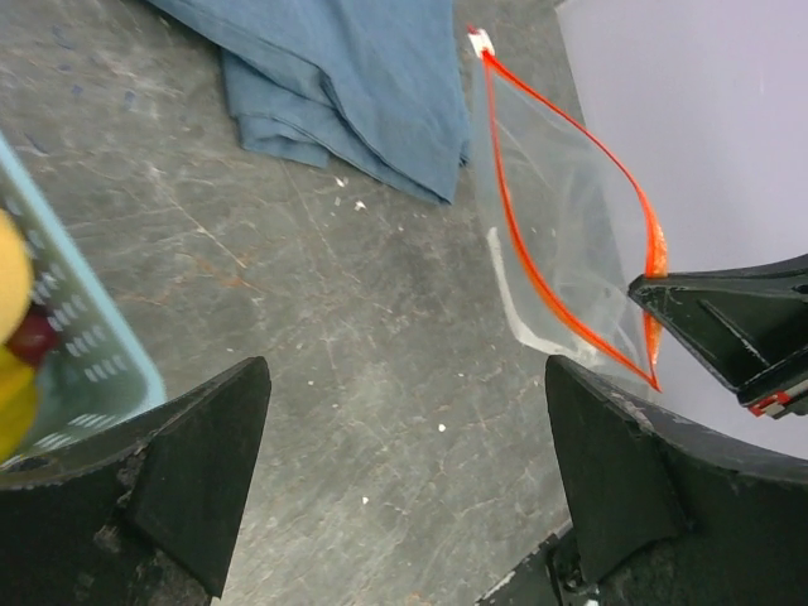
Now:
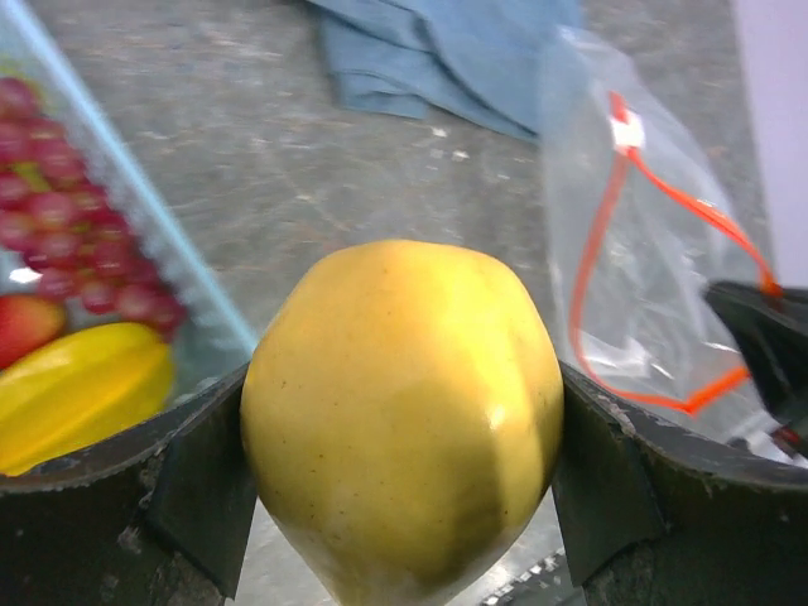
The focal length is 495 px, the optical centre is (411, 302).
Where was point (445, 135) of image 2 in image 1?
[345, 186]
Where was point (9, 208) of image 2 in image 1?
out of view
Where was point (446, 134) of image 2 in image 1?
[346, 184]
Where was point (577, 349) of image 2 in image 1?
hidden
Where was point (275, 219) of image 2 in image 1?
[169, 249]
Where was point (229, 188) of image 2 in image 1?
[118, 214]
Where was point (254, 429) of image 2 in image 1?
moved
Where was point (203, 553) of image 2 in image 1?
on the gripper
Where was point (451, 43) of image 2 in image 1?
[351, 101]
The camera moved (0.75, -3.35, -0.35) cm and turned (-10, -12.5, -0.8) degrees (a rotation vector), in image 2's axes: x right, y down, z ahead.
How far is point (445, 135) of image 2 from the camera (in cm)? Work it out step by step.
Match in image 1: (345, 186)
Lens distortion: small
Corrected for the turn = (345, 186) rotated by (10, 12.5, 0.8) degrees = (455, 90)
Parallax in y = 90 - 135 = -45 px
Pixels from centre = 90 - 302 = -212 px
Depth = (focal length · move down - pixels from centre · move ahead) / parallax = (495 · (-3.35) - (-212) · (-0.35)) / (-45) = (-1658.25 - 74.2) / (-45) = -1732.45 / (-45) = 38.5 cm
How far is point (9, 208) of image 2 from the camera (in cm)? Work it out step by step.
Match in image 1: out of view, so can't triangulate
Estimated depth ≈ 21.6 cm
